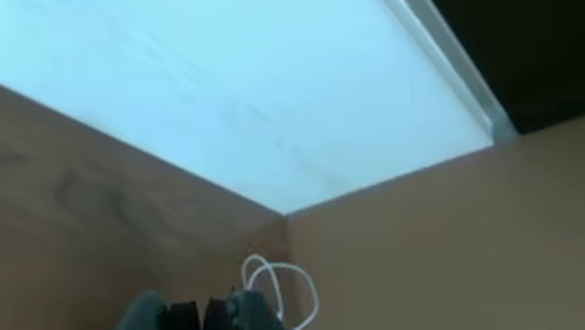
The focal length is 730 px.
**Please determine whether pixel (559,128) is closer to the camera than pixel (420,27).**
no

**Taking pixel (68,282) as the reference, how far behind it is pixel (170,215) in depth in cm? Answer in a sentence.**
Relative to pixel (68,282), pixel (170,215) is further back by 21.5 cm.

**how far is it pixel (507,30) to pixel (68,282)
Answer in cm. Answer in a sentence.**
From pixel (507,30) to pixel (68,282) it is 64.4 cm.

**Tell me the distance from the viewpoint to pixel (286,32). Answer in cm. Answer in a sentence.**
The z-distance from the camera to pixel (286,32) is 71.6 cm.

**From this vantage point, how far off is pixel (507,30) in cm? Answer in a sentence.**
The distance between the lens and pixel (507,30) is 98.1 cm.

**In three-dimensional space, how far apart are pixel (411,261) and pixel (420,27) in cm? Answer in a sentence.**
As the crow flies, pixel (411,261) to pixel (420,27) is 44.9 cm.

